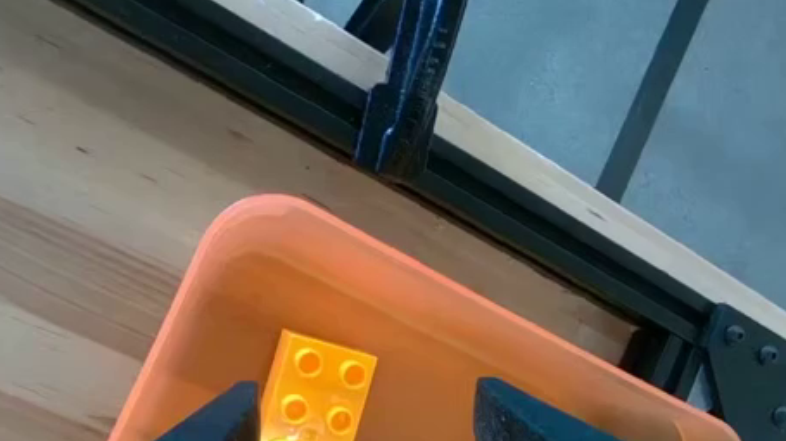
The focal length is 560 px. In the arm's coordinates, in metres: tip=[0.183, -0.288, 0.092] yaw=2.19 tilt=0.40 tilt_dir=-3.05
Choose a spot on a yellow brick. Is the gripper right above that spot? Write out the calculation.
Yellow brick: at (313, 431)
Where the gripper would land: (303, 356)
Gap right in the image ≈ 0.004 m
Gap up in the image ≈ -0.026 m
Image right, in the arm's axes = (cos(yaw), sin(yaw)) = (cos(2.19), sin(2.19)) = (-0.580, 0.814)
Image up, in the arm's axes = (-sin(yaw), cos(yaw)) = (-0.814, -0.580)
Move = gap right * image right + gap up * image up = 0.004 * (-0.580, 0.814) + (-0.026) * (-0.814, -0.580) = (0.019, 0.018) m
New position = tip + move = (0.183, -0.288) + (0.019, 0.018) = (0.202, -0.270) m
Length of the move = sqrt(0.019^2 + 0.018^2) = 0.026 m
Lined up (within 0.02 m)? 0.026 >= 0.02, so no
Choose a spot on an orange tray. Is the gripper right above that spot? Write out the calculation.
Orange tray: at (448, 341)
Where the gripper would land: (303, 356)
Gap right in the image ≈ 0.061 m
Gap up in the image ≈ 0.002 m
Image right, in the arm's axes = (cos(yaw), sin(yaw)) = (cos(2.19), sin(2.19)) = (-0.580, 0.814)
Image up, in the arm's axes = (-sin(yaw), cos(yaw)) = (-0.814, -0.580)
Move = gap right * image right + gap up * image up = 0.061 * (-0.580, 0.814) + 0.002 * (-0.814, -0.580) = (-0.037, 0.048) m
New position = tip + move = (0.183, -0.288) + (-0.037, 0.048) = (0.146, -0.240) m
Length of the move = sqrt((-0.037)^2 + 0.048^2) = 0.061 m
Lined up (within 0.02 m)? 0.061 >= 0.02, so no
